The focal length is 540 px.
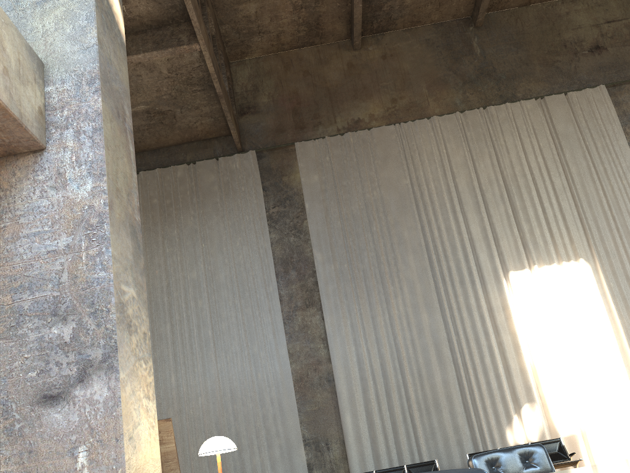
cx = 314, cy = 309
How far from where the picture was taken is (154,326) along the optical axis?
1217 cm

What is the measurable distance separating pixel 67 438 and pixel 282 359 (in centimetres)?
871

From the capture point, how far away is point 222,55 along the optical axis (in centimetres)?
1293

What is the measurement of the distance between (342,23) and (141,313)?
40.7ft

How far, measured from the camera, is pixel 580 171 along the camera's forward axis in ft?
41.1

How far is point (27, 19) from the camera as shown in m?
3.98

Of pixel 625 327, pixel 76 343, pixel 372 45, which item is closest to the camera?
pixel 76 343

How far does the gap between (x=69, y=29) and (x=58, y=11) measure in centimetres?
20

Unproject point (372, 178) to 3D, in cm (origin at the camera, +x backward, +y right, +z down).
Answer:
(-1284, 137, -312)

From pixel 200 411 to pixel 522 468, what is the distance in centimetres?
856

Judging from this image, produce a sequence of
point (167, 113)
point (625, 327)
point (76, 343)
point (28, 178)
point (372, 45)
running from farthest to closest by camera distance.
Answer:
point (372, 45), point (167, 113), point (625, 327), point (28, 178), point (76, 343)

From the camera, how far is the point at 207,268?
12.5 meters

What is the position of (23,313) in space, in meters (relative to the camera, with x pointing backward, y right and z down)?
(-3.33, -1.80, 0.02)

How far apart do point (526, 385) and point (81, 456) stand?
394 inches

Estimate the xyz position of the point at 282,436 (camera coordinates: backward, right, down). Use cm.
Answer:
(-1130, -67, 266)

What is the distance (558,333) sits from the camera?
1147 centimetres

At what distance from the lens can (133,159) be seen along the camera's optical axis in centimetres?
423

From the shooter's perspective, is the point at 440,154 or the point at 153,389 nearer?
the point at 153,389

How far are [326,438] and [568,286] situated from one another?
20.4 ft

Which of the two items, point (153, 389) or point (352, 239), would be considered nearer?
point (153, 389)

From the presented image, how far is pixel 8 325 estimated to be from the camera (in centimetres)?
331

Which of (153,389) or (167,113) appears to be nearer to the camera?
(153,389)

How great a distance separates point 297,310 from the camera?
40.0 feet
